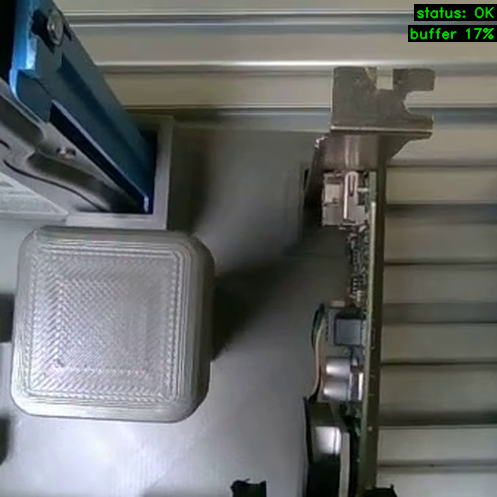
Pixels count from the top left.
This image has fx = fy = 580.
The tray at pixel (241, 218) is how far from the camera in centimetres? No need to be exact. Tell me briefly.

Estimated at 23 cm.

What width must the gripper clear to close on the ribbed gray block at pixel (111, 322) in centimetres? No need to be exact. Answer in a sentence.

I'd say 3 cm.

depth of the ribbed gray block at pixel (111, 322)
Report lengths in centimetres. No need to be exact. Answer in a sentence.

It's roughly 8 cm from the lens.

